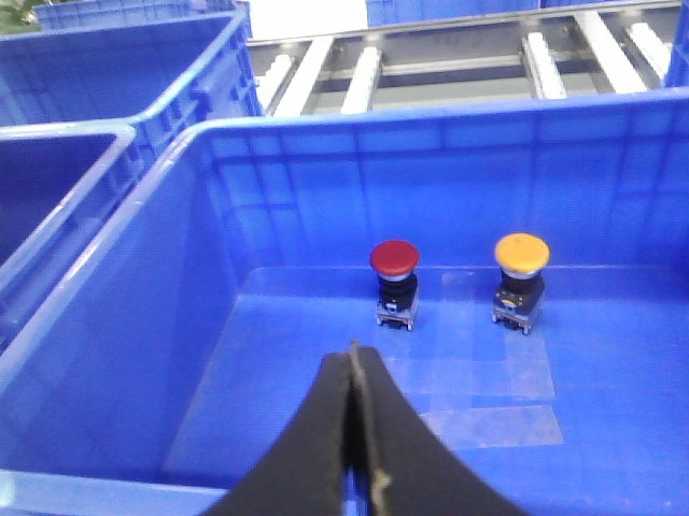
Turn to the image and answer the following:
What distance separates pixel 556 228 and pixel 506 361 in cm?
12.5

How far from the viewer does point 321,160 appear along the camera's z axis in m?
0.449

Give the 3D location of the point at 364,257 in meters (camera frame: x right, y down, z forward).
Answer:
(0.022, 0.011, 0.511)

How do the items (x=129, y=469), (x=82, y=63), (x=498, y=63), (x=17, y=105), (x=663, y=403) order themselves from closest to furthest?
(x=129, y=469)
(x=663, y=403)
(x=82, y=63)
(x=17, y=105)
(x=498, y=63)

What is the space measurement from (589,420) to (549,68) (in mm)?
656

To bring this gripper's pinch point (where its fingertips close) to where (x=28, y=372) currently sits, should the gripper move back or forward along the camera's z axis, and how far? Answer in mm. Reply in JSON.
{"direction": "forward", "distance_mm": 150}

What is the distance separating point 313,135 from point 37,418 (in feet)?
0.904

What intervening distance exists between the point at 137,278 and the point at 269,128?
16.4cm

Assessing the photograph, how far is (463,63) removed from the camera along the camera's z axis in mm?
1017

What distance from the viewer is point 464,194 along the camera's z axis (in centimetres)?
44.7

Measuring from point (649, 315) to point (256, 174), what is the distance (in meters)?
0.346

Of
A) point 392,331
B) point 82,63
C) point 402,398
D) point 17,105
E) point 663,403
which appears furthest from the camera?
point 17,105

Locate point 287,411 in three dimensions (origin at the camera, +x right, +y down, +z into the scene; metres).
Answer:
(-0.041, 0.128, 0.409)

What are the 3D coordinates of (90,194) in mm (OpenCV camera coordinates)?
(-185, -38, 395)

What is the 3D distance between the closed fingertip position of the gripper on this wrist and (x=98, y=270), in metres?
0.251

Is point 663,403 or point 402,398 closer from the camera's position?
point 402,398

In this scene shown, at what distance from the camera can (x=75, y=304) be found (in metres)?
0.300

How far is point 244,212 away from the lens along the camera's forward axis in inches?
19.61

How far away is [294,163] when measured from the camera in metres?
0.456

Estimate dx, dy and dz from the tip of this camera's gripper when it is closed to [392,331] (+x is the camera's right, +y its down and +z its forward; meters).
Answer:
(0.041, 0.042, 0.339)

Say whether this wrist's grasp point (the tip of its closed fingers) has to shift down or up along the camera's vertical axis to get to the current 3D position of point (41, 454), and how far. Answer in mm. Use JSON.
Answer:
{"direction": "down", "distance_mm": 74}

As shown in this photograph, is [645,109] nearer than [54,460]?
No

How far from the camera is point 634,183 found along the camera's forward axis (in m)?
0.418

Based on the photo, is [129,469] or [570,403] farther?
[570,403]

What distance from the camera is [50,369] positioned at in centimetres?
28.0

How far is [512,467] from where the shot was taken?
0.354 m

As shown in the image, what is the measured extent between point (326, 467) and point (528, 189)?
1.321ft
